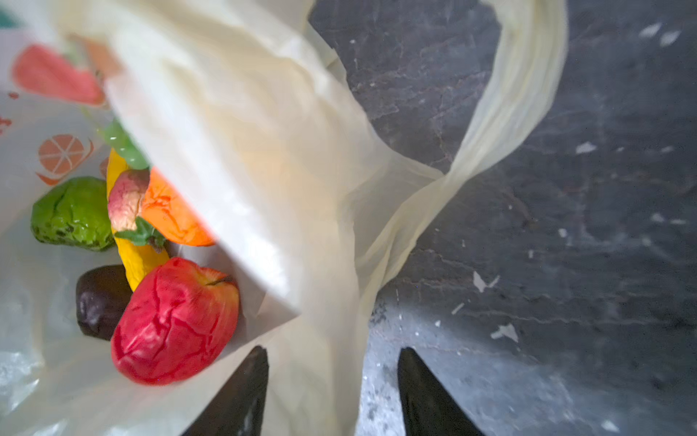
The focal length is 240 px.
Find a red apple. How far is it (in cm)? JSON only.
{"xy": [173, 321], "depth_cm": 14.1}
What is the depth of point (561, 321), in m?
0.113
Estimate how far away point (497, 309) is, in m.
0.124
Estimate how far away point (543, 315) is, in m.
0.116
